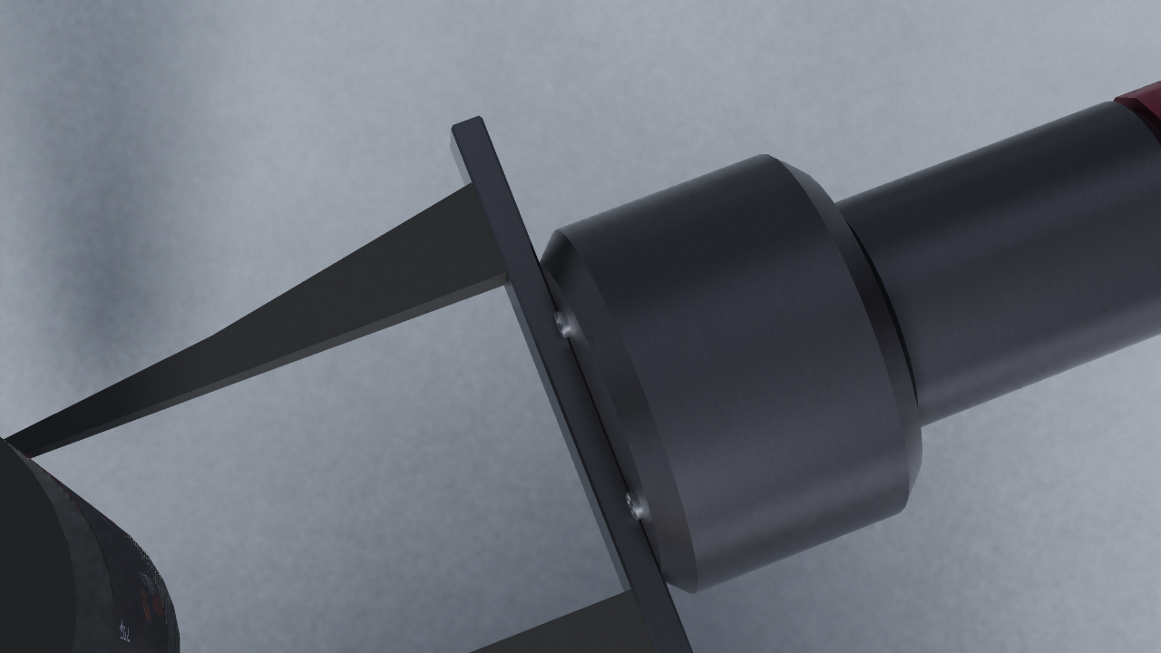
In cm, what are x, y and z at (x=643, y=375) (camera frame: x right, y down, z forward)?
(1.0, 0.8, 39.7)

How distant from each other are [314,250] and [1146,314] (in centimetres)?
24.5

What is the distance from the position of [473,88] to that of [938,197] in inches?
8.25

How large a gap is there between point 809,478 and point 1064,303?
0.186ft

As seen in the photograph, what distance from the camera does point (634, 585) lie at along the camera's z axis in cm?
41.8

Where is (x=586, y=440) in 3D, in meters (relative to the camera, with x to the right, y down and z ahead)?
(0.001, 0.020, 0.422)

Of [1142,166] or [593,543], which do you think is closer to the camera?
[1142,166]

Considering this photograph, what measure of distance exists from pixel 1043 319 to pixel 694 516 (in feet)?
0.238

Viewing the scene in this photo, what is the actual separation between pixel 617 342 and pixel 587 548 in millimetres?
206

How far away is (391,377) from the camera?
0.602m

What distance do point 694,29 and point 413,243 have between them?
20.2 cm

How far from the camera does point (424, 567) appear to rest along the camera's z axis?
598mm

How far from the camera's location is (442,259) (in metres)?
0.427

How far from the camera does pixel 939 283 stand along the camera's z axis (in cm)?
41.6

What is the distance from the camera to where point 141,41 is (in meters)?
0.610

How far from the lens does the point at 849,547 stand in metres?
0.598

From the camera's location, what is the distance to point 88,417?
42.0cm

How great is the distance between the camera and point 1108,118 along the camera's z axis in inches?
16.99

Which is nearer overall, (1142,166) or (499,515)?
(1142,166)

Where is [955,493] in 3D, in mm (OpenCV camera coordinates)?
(93, 42, 599)
